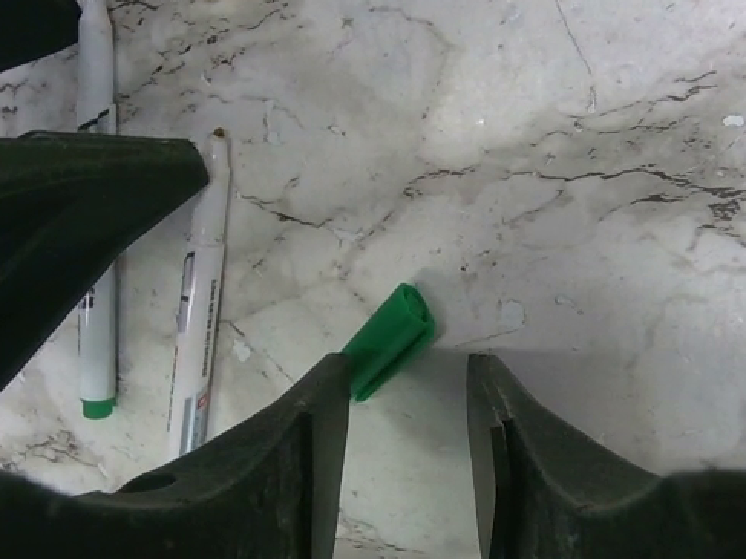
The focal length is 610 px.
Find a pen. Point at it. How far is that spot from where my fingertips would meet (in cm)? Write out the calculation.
Where the fingertips would meet: pixel (408, 366), depth ≈ 14.9 cm
Pen: pixel (204, 258), depth ≈ 16.5 cm
Forward = object depth − fingertip depth = 16.5 − 14.9 = 1.6 cm
Right of the fingertips ≈ -5.7 cm
Down from the fingertips ≈ -2.8 cm
Straight-line distance = √(forward² + right² + down²) = √(1.6² + (-5.7)² + (-2.8)²) = 6.5 cm
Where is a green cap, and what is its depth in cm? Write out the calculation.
Location: (400, 328)
Opposite edges: (364, 323), (404, 363)
Apparent span = √((404 − 364)² + (363 − 323)²) = 57 px
Real span ≈ 1.5 cm
Depth = focal length × real span / apparent span = 610 × 1.5 / 57 = 16.1 cm
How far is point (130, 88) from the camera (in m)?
0.169
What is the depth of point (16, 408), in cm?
21.9
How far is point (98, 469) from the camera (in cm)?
21.2
